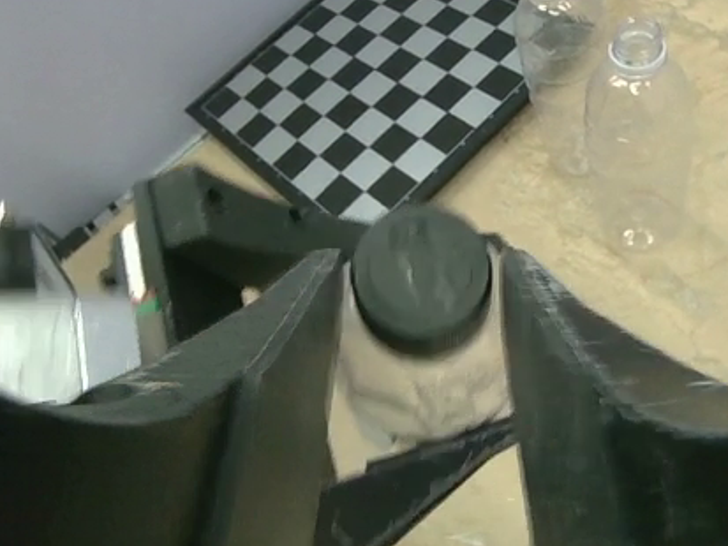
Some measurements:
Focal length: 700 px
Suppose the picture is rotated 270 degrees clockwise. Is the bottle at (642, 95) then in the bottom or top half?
top
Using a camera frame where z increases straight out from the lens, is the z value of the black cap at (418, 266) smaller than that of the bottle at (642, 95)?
yes
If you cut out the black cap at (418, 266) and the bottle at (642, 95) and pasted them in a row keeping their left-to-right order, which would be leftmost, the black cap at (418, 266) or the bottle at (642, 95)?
the black cap
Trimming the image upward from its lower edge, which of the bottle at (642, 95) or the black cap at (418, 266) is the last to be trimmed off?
the bottle
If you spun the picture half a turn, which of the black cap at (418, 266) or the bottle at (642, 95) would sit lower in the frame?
the bottle
